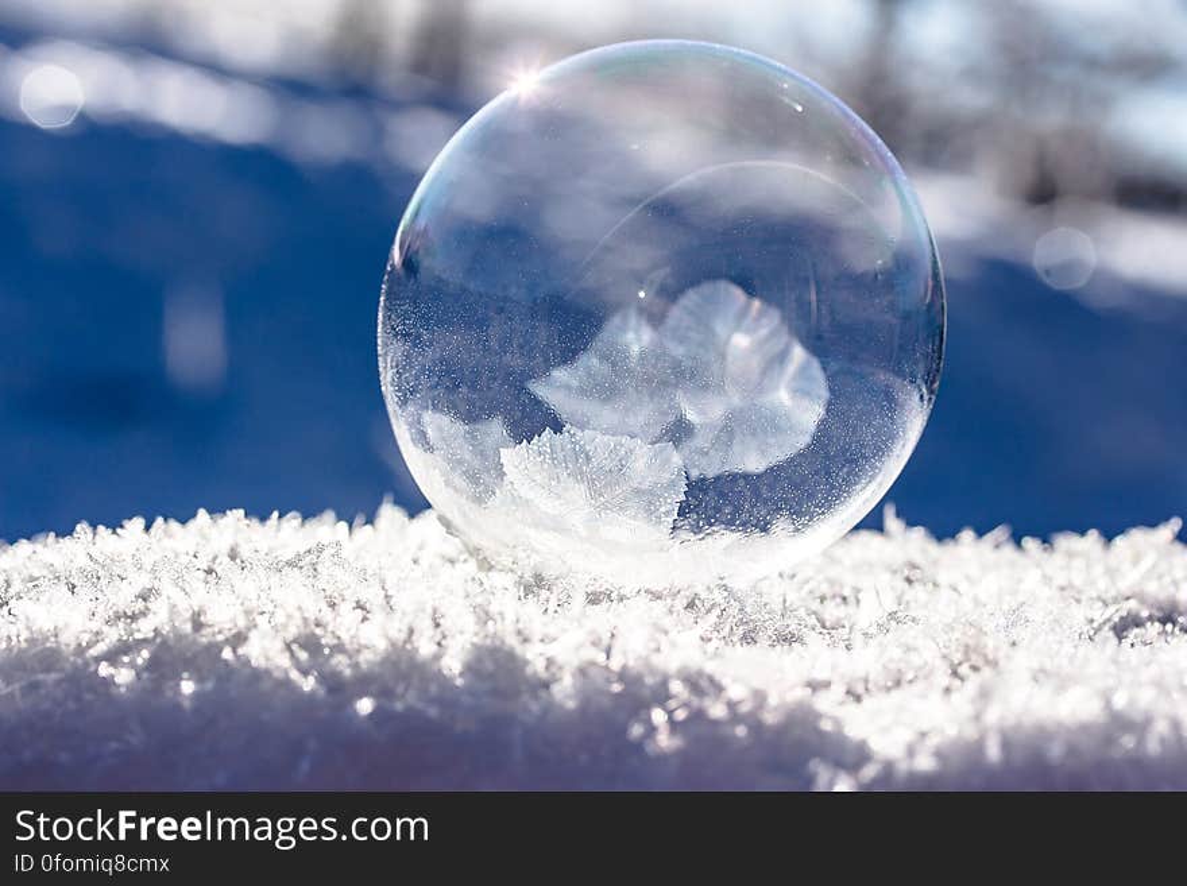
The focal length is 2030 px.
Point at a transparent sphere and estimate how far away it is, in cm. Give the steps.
Location: (658, 320)
Edges: (391, 413), (925, 227)
Apparent size = sqrt((925 - 391)**2 + (413 - 227)**2) = 565 px
True size ~ 7.0 cm
Depth = focal length * true size / apparent size = 2030 * 7.0 / 565 = 25.2 cm
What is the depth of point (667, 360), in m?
0.248
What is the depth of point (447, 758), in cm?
21.0
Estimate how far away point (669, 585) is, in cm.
26.0
